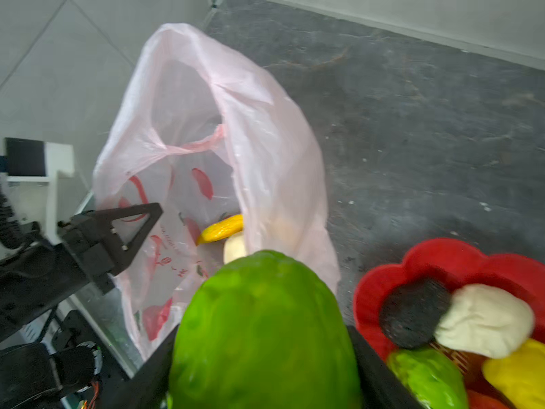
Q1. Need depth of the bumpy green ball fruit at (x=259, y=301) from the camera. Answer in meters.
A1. 0.071 m.

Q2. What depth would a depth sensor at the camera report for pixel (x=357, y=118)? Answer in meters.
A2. 0.391 m.

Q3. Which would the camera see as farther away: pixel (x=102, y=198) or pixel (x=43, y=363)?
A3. Pixel (x=43, y=363).

